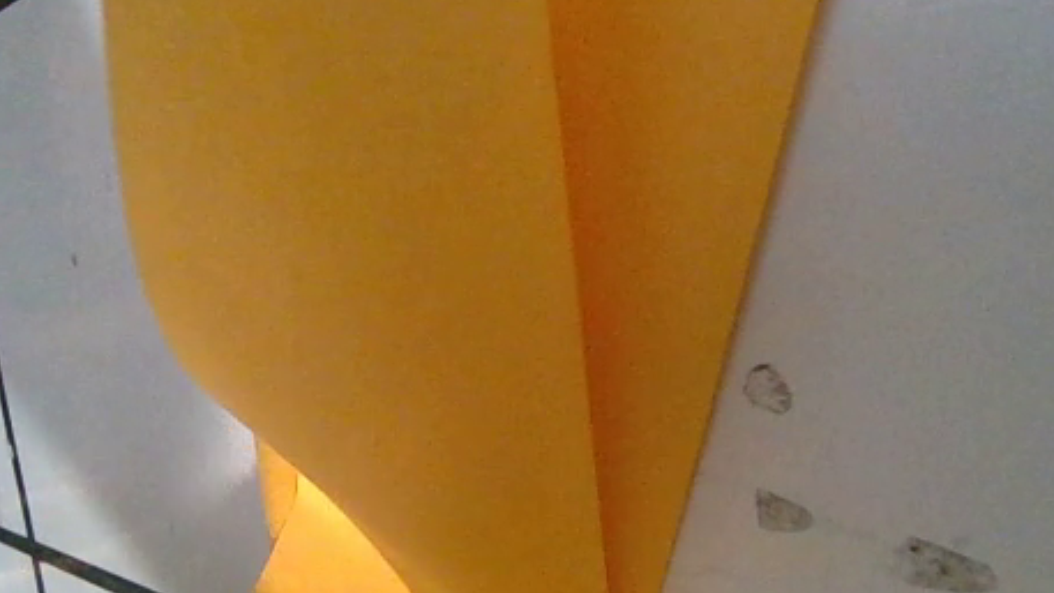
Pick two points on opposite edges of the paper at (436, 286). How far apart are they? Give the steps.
Actual size ≈ 4.4 cm
Edge pixels: (146, 286), (741, 286)
Size in pixels = 741 − 146 = 595 px
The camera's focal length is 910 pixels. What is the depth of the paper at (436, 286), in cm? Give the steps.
Distance from the camera = focal length × actual size ÷ size in pixels = 910 × 4.4 ÷ 595 = 6.7 cm
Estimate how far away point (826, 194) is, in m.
0.063
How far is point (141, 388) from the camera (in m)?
0.139
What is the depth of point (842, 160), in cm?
6.2
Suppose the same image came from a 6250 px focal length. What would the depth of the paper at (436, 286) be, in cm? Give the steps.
Distance from the camera = focal length × actual size ÷ size in pixels = 6250 × 4.4 ÷ 595 = 46.2 cm
